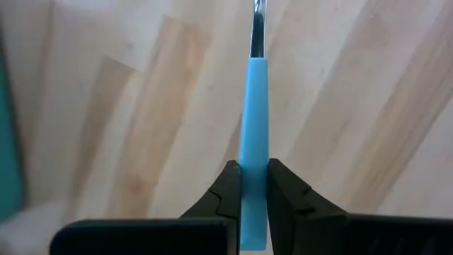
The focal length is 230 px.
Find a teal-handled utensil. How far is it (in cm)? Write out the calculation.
Position in the image: (253, 147)
Endpoints: (242, 125), (267, 125)
Apparent size = 267 - 242 = 25 px
Physical size: about 1.0 cm
Depth = focal length * physical size / apparent size = 230 * 1.0 / 25 = 9.2 cm
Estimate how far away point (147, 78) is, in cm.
19.1
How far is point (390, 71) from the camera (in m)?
0.156
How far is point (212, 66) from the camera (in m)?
0.179
